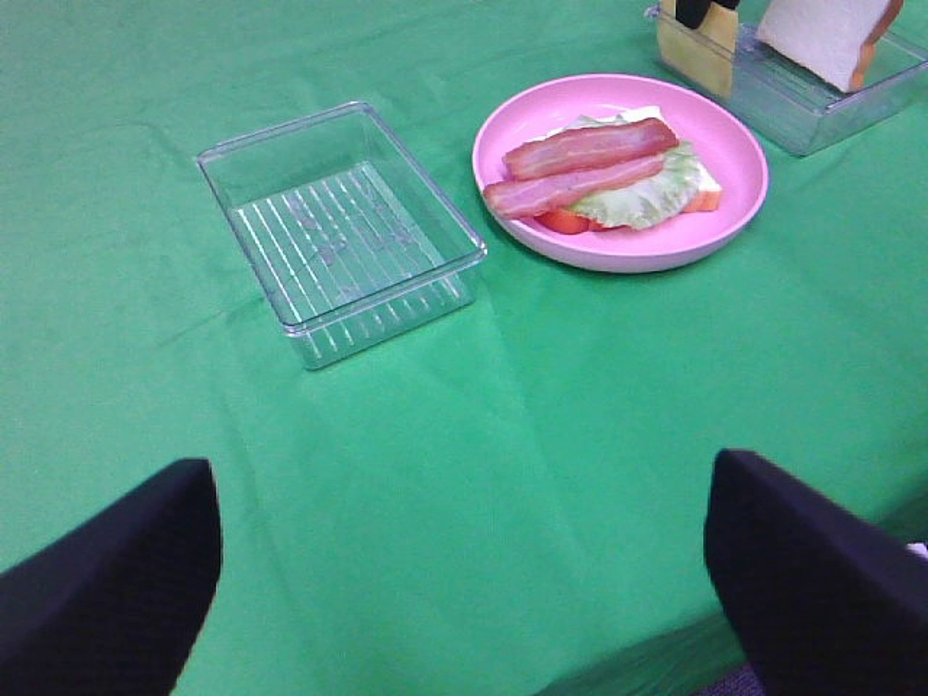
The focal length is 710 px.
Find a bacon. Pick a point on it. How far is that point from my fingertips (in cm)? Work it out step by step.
Where the fingertips would meet: at (460, 504), depth ≈ 12.1 cm
Bacon: at (598, 145), depth ≈ 52.7 cm
Ahead = object depth - fingertip depth = 52.7 - 12.1 = 40.6 cm
Right of the fingertips ≈ 10.1 cm
Down from the fingertips ≈ -15.7 cm
Total distance = √(ahead² + right² + down²) = √(40.6² + 10.1² + (-15.7)²) = 44.7 cm
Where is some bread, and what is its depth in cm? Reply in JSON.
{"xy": [830, 36], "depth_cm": 61.0}
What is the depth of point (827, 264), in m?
0.49
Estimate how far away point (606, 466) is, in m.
0.39
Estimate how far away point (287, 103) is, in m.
0.63
